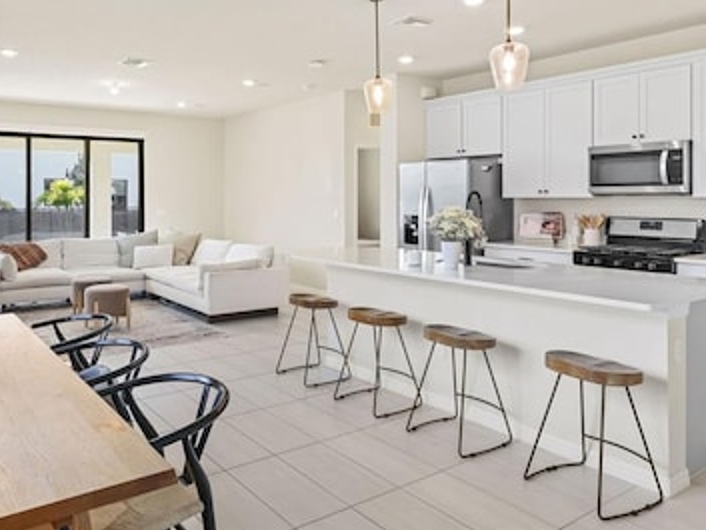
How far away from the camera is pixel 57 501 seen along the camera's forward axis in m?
1.19

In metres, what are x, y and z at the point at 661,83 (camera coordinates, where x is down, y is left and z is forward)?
(-1.42, -2.34, 5.09)

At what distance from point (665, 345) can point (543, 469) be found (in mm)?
819

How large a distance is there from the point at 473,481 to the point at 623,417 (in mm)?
795

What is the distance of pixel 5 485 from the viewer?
1.22 meters

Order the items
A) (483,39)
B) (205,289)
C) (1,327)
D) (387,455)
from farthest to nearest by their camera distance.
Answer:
(205,289) > (483,39) > (387,455) > (1,327)

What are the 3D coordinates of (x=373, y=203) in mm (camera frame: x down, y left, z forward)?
(-837, -228, 8241)

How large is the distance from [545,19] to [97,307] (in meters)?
4.75

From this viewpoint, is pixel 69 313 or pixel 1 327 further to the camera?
pixel 69 313

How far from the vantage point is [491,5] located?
4.33m

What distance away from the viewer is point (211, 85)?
269 inches

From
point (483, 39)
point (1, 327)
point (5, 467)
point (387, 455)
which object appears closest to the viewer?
point (5, 467)

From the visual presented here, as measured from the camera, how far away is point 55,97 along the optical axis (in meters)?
7.28

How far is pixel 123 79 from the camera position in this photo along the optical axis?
249 inches

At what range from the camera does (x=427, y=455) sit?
3320 mm

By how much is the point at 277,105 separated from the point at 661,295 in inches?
255

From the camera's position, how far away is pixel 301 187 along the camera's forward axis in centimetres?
828

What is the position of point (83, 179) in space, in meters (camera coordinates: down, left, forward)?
(-1.28, 4.04, 8.56)

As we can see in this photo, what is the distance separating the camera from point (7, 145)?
25.8 feet

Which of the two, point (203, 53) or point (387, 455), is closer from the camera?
point (387, 455)

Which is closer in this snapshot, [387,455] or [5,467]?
[5,467]

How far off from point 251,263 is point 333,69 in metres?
2.24

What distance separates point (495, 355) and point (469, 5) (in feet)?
7.81
